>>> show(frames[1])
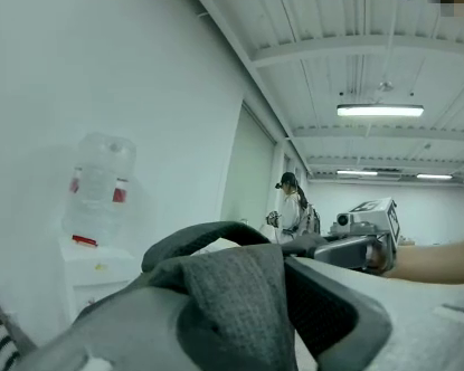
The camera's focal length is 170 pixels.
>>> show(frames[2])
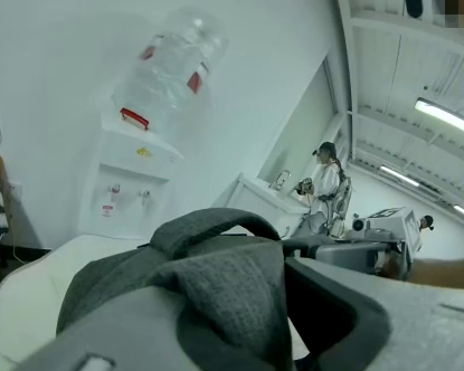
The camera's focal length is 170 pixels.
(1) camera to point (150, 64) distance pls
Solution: 0.46 meters
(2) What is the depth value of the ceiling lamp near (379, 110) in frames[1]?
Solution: 1.46 meters
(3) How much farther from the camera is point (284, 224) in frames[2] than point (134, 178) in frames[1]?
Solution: 0.27 meters
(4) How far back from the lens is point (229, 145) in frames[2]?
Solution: 1.19 meters
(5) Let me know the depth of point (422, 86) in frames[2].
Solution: 1.05 meters
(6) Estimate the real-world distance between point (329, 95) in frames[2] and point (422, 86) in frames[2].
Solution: 1.39 meters
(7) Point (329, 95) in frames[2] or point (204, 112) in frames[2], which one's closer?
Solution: point (204, 112) in frames[2]
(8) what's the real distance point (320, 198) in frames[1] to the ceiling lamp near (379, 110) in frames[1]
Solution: 3.47 meters
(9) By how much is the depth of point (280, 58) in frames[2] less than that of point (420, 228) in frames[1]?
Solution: 1.80 meters
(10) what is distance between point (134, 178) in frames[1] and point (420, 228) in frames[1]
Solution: 6.29 meters
